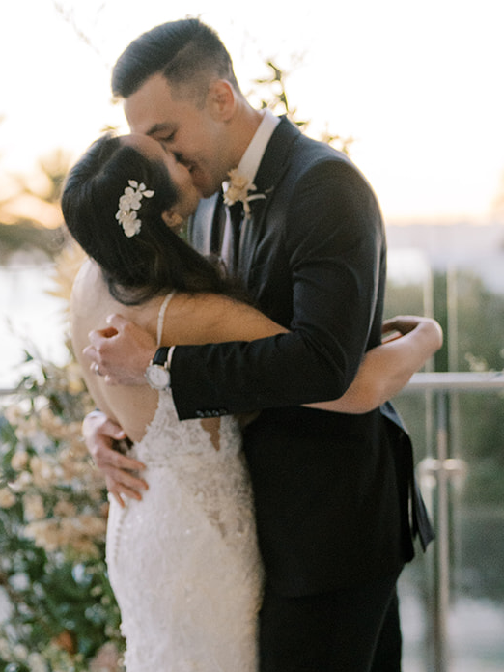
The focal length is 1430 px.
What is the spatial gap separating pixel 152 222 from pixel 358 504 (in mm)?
572

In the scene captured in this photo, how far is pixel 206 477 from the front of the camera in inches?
95.8

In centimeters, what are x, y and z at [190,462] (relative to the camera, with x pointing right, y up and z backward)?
(-10, -21, -244)

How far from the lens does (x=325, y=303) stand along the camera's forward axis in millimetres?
2225

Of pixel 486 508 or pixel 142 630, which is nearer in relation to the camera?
pixel 142 630

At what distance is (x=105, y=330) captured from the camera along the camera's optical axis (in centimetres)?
231

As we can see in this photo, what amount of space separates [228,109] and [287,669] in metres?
0.93

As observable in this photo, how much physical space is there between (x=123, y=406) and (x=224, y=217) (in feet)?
1.31

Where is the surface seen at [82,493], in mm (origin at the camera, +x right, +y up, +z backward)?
(-396, -369, -3323)

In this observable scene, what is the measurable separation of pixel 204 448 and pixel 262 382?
285mm

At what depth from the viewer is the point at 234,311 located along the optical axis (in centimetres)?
231

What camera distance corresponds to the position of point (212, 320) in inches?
90.7

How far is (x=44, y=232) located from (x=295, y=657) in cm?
2165

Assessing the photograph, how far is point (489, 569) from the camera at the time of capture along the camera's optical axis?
4.34 metres

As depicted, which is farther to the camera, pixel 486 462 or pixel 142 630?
pixel 486 462

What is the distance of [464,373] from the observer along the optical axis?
4232 mm

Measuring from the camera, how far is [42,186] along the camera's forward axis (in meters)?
23.2

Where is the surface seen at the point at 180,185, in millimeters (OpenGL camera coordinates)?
(-118, 246, -2361)

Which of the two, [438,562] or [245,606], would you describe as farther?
[438,562]

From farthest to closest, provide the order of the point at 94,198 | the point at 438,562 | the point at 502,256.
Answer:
1. the point at 502,256
2. the point at 438,562
3. the point at 94,198

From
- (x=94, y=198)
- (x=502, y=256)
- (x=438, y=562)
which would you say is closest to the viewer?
(x=94, y=198)

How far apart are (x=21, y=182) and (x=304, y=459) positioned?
2326cm

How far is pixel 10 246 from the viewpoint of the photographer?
25338mm
